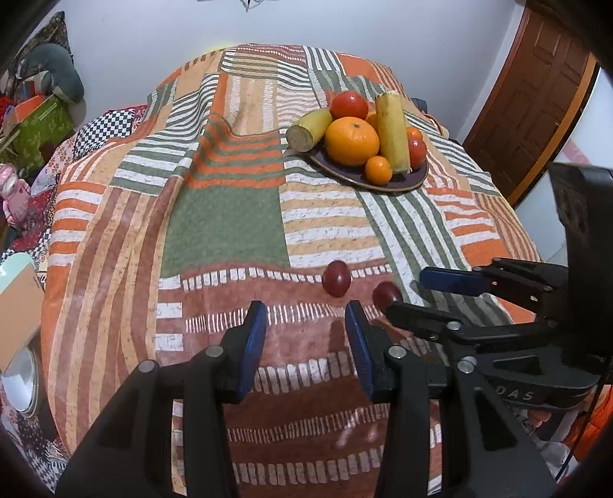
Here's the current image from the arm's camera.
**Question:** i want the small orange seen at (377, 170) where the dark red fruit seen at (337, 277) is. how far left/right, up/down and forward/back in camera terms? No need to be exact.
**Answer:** 6 cm left; 11 cm down; 8 cm back

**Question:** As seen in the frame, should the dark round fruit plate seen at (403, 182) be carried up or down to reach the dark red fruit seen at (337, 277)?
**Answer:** down

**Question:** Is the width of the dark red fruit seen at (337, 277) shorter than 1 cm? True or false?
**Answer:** false

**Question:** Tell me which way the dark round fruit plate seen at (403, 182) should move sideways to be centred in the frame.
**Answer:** left

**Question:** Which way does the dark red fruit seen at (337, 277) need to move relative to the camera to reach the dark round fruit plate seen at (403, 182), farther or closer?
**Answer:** farther

